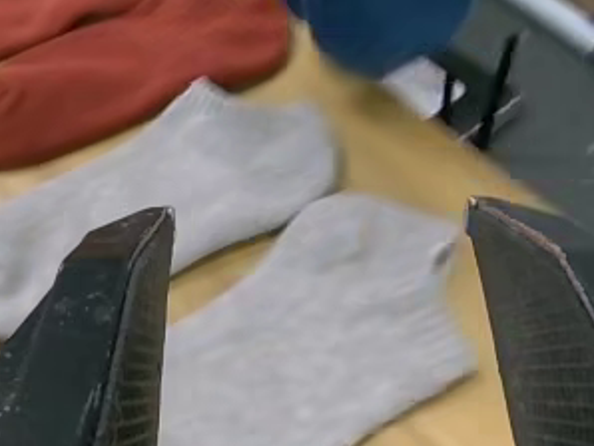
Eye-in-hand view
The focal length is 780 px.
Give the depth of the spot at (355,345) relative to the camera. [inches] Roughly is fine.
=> 12 in
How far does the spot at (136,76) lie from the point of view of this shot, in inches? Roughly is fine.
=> 15 in
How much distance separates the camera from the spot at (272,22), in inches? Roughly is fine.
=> 16 in
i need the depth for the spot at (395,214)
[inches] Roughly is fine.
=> 13 in
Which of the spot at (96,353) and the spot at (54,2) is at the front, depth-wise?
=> The spot at (96,353)
